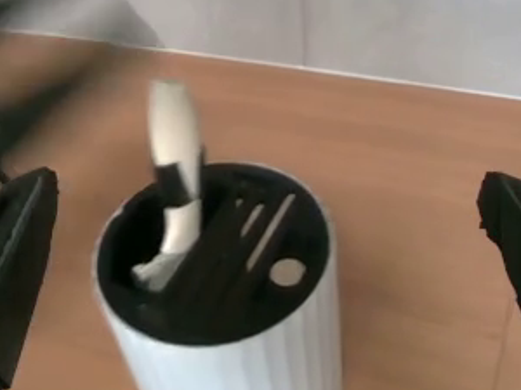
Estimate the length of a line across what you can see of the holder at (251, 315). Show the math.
Real size: about 12.9 cm
Opposite edges: (131, 370), (335, 278)
Size in pixels = sqrt((335 - 131)^2 + (370 - 278)^2) = 224 px
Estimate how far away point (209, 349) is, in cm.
28.7
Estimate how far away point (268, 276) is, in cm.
32.0
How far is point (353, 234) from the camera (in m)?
0.58
